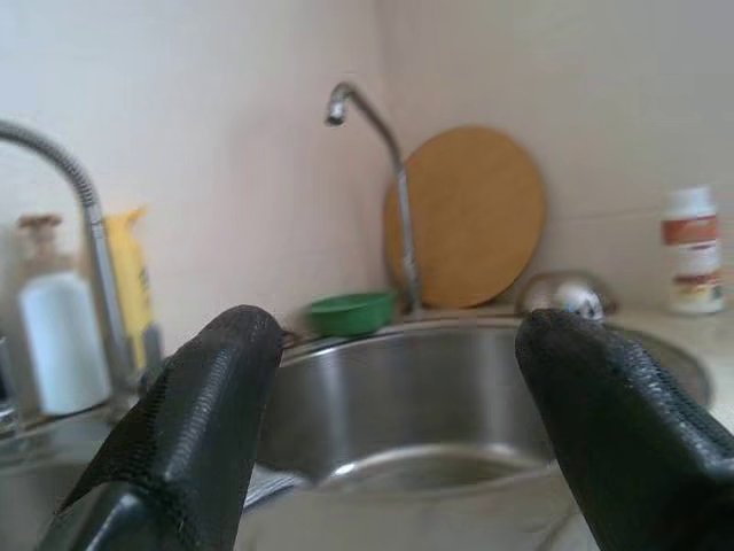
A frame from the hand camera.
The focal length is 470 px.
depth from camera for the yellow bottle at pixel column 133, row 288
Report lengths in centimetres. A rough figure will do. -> 46 centimetres.
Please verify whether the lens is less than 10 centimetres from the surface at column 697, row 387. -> No.
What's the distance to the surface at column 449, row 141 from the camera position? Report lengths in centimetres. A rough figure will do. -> 75 centimetres.
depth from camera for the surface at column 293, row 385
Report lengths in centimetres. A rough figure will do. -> 53 centimetres.
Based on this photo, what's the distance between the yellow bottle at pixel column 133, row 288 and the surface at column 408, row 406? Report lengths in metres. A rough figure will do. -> 0.34 metres.
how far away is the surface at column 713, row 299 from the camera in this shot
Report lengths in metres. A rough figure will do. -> 0.47 metres.
